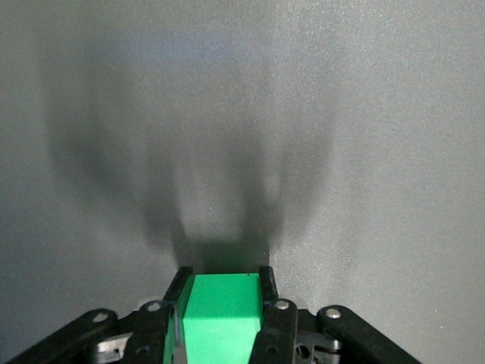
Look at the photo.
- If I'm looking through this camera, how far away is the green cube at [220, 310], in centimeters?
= 12.8
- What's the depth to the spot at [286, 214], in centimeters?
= 15.4
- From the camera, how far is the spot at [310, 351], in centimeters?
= 10.6
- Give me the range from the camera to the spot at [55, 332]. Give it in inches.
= 4.0
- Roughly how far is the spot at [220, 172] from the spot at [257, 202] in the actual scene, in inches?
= 1.0
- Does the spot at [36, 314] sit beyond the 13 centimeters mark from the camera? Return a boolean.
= True
